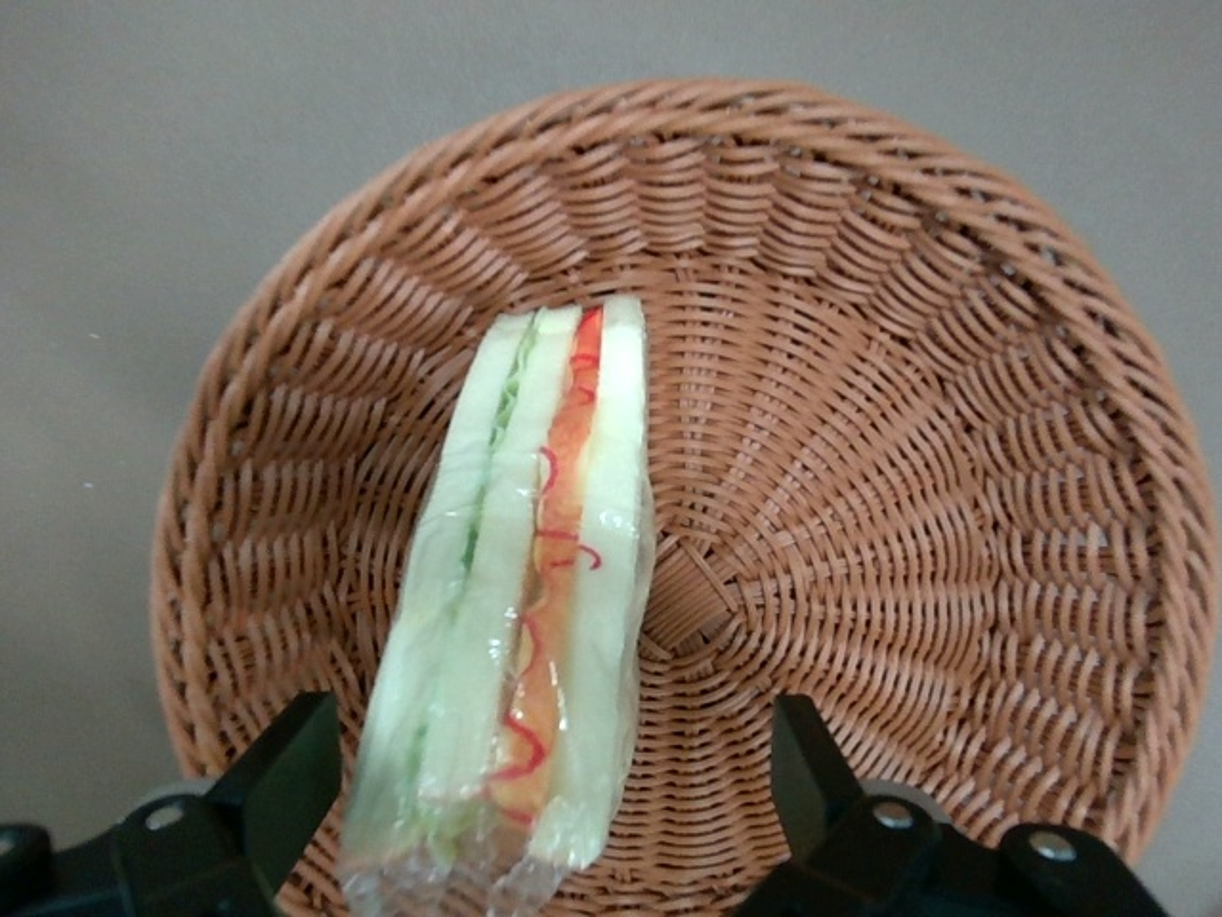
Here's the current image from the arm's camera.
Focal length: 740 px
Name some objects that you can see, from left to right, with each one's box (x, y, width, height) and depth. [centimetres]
brown wicker basket: [151, 82, 1065, 831]; 23.5 cm
plastic wrapped sandwich: [340, 296, 313, 621]; 13.6 cm

